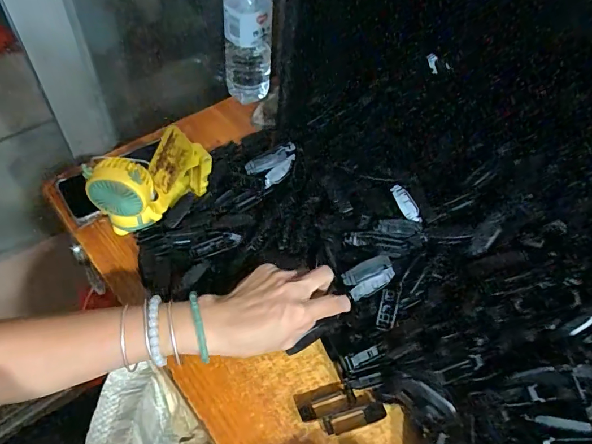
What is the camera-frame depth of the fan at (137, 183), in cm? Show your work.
Edge pixels: (93, 205), (210, 154)
Actual size across the line of sight ≈ 14.9 cm
Size in pixels = √((210 − 93)² + (205 − 154)²) = 128 px
Focal length ≈ 410 px
Distance = focal length × actual size / size in pixels = 410 × 14.9 / 128 = 47.7 cm
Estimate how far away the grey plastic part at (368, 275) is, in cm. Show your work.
Edge pixels: (346, 289), (392, 264)
Actual size across the line of sight ≈ 5.2 cm
Size in pixels = √((392 − 346)² + (289 − 264)²) = 52 px
Distance = focal length × actual size / size in pixels = 410 × 5.2 / 52 = 41.0 cm
